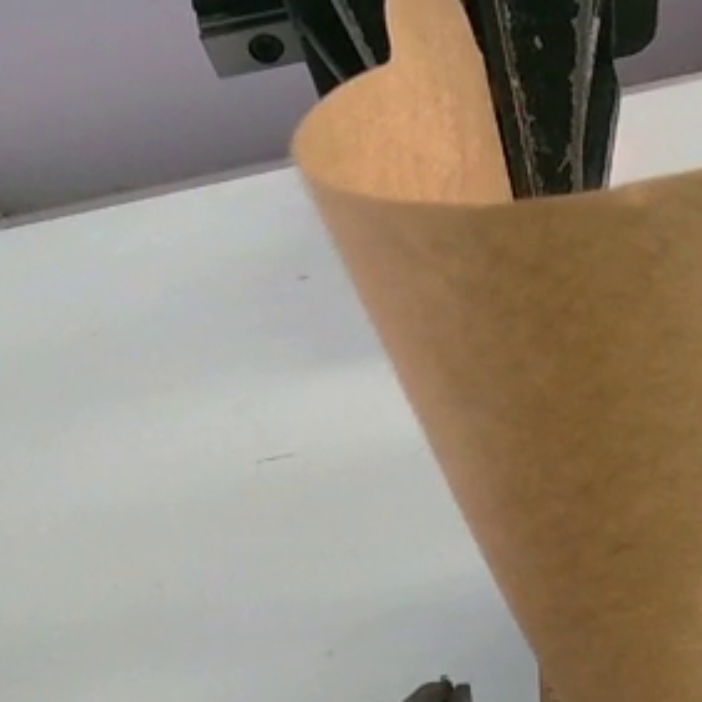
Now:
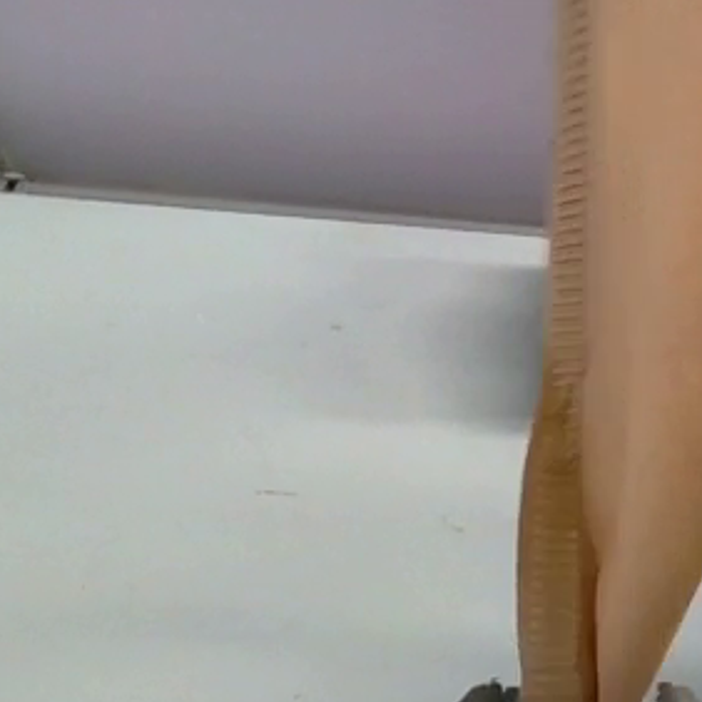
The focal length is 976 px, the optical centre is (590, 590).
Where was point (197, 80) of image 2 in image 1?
[116, 66]
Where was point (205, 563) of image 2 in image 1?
[222, 544]
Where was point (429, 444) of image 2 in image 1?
hidden
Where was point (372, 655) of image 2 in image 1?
[393, 597]
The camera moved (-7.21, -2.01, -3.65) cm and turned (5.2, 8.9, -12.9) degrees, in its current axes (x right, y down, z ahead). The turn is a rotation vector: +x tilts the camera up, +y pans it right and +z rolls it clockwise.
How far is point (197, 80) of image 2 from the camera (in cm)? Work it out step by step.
Same point in image 1: (116, 66)
Lens distortion: small
Without the rotation = (116, 66) rotated by (-5.2, -8.9, 12.9) degrees = (72, 27)
Disparity in x = 72 - 197 = -125 px
Pixels from centre = 72 - 590 = -518 px
Depth = (focal length * move right - pixels from centre * move ahead) / disparity = (976 * (-7.21) - (-518) * (-3.65)) / (-125) = (-7036.96 - 1890.7) / (-125) = -8927.66 / (-125) = 71.4 cm
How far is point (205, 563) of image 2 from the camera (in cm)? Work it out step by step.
Same point in image 1: (222, 544)
Lens distortion: small
Without the rotation = (222, 544) rotated by (-5.2, -8.9, 12.9) degrees = (51, 527)
Disparity in x = 51 - 205 = -154 px
Pixels from centre = 51 - 590 = -539 px
Depth = (focal length * move right - pixels from centre * move ahead) / disparity = (976 * (-7.21) - (-539) * (-3.65)) / (-154) = (-7036.96 - 1967.35) / (-154) = -9004.31 / (-154) = 58.5 cm
